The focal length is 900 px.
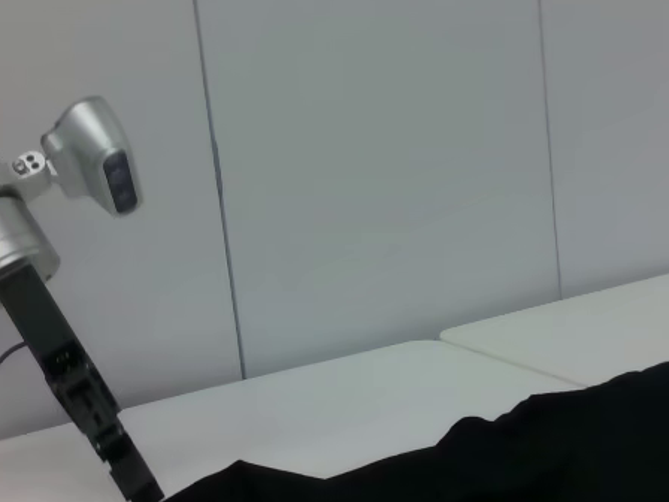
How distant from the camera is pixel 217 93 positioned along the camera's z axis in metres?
0.828

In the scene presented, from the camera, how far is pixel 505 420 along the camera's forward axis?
649 mm

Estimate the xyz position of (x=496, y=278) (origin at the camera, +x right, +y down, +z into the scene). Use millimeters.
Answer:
(176, 30, 986)

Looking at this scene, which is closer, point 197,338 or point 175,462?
point 175,462

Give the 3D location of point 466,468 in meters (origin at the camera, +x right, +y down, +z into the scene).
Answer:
(0.084, 0.137, 0.581)

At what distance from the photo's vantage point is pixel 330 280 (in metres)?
0.901

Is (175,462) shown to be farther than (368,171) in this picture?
No

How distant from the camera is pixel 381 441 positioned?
26.10 inches

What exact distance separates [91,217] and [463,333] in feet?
1.260

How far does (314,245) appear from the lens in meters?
0.889

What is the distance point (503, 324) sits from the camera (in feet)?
3.070

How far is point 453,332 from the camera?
0.933 metres

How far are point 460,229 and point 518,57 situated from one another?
0.193m

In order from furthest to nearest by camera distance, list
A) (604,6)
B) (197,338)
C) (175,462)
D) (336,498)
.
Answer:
(604,6), (197,338), (175,462), (336,498)

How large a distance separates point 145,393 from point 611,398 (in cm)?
40.9

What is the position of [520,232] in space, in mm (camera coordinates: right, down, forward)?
(203, -21, 992)

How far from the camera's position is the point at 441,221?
3.108 ft

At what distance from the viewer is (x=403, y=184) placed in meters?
0.923

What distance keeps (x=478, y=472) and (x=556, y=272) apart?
1.591 ft

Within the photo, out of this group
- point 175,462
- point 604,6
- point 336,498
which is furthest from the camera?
point 604,6

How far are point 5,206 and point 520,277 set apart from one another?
612mm

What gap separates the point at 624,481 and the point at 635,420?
0.096 meters

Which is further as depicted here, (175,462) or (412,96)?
(412,96)
